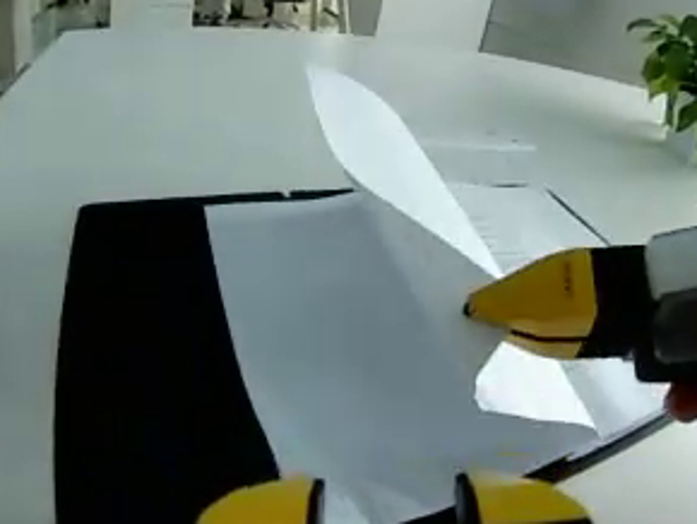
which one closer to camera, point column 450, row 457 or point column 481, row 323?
point column 481, row 323
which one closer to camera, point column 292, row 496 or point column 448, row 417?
point column 292, row 496
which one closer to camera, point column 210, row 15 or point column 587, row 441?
point column 587, row 441
